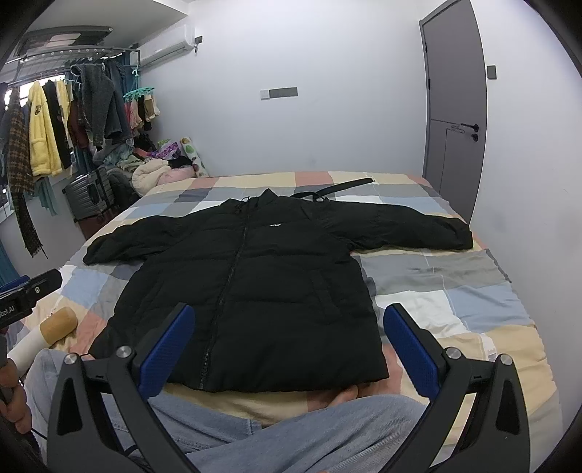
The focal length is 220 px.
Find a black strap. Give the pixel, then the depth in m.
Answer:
[338, 189], 0.976 m

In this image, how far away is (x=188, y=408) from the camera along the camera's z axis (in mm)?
253

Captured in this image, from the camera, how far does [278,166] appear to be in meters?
2.15

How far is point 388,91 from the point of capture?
5.078ft

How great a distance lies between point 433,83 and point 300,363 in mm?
2282

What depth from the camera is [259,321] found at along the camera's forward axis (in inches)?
14.27

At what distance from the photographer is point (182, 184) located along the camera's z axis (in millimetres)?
1300

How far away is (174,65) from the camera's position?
63.00 inches

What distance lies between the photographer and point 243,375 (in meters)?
0.28

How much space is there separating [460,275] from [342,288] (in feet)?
1.16

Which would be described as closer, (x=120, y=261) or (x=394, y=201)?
(x=120, y=261)

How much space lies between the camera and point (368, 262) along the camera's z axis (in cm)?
54.3

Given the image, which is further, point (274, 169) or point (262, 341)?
point (274, 169)

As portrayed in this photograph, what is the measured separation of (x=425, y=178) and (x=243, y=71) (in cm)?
205.7

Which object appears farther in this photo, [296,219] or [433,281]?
[296,219]

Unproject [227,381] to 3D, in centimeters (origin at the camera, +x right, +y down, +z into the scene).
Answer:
(-8.7, 20.3, 27.7)

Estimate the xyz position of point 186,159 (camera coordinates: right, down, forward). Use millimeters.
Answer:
(-1067, -880, 2091)

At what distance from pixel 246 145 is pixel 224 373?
215.1cm
